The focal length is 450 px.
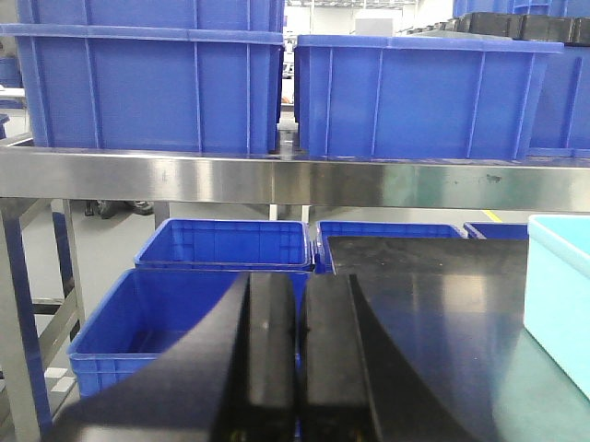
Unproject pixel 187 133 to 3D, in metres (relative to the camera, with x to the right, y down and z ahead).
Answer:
(-0.132, -0.091, 0.623)

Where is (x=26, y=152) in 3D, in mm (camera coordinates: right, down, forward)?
(-319, -60, 570)

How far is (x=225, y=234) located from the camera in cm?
128.4

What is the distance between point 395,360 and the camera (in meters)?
0.085

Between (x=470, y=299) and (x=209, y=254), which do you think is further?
(x=209, y=254)

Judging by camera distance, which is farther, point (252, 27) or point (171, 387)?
point (252, 27)

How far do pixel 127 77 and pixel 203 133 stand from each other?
11.9 centimetres

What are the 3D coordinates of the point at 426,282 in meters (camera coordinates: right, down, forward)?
(0.155, 0.089, 0.499)

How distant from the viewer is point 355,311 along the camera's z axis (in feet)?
0.324

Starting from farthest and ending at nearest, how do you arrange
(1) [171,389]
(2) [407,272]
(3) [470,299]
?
(2) [407,272] > (3) [470,299] > (1) [171,389]

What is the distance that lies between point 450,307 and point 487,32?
0.484m

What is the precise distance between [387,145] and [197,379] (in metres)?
0.608

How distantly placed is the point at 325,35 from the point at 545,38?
0.360 metres

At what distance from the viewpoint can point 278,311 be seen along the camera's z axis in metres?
0.104

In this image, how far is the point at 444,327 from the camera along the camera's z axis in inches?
16.43

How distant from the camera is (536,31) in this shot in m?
0.705

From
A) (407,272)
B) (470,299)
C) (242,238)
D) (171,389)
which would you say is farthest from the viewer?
(242,238)

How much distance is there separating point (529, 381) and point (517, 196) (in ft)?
1.027

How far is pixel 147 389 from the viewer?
6.8 centimetres

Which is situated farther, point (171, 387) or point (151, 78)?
point (151, 78)

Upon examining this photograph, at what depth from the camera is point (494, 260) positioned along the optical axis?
0.553m

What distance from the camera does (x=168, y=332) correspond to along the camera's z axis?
1.036 m

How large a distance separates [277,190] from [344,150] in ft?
0.400
